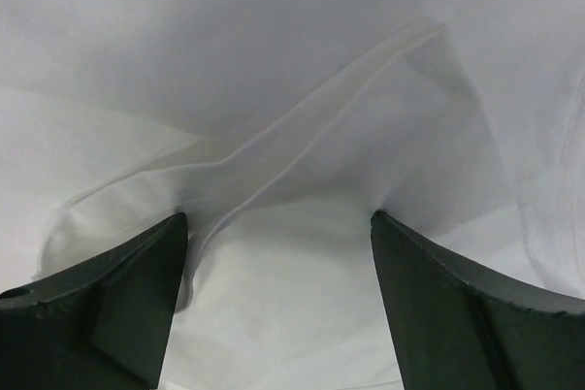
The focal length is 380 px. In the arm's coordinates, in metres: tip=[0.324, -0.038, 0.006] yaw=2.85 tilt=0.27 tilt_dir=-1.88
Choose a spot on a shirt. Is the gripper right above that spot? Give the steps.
Shirt: pixel (284, 181)
Spot straight below the gripper: (278, 221)
Error right in the picture ≈ 0.002 m
Error up in the picture ≈ 0.020 m
Picture right, in the arm's axes = (cos(yaw), sin(yaw)) = (cos(2.85), sin(2.85)) = (-0.958, 0.287)
Picture up, in the arm's axes = (-sin(yaw), cos(yaw)) = (-0.287, -0.958)
Move = error right × picture right + error up × picture up = 0.002 × (-0.958, 0.287) + 0.020 × (-0.287, -0.958) = (-0.008, -0.019) m
New position = tip + move = (0.324, -0.038) + (-0.008, -0.019) = (0.316, -0.057) m
Length of the move = √((-0.008)² + (-0.019)²) = 0.021 m
Lined up (within 0.02 m)? 0.021 ≥ 0.02, so no
